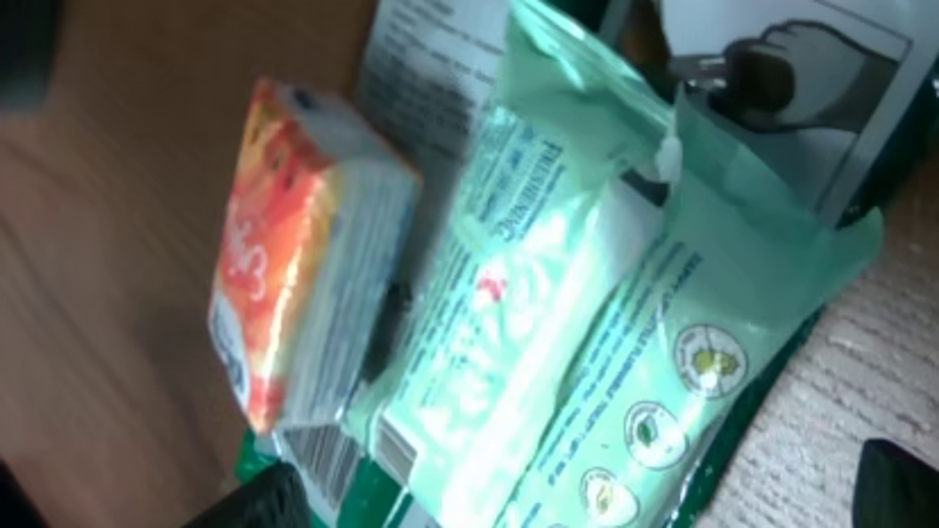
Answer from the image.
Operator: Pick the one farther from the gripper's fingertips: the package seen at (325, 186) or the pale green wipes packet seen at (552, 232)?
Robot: the package
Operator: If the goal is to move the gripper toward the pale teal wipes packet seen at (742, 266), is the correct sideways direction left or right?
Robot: right
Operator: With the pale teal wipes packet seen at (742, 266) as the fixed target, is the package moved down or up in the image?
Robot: down
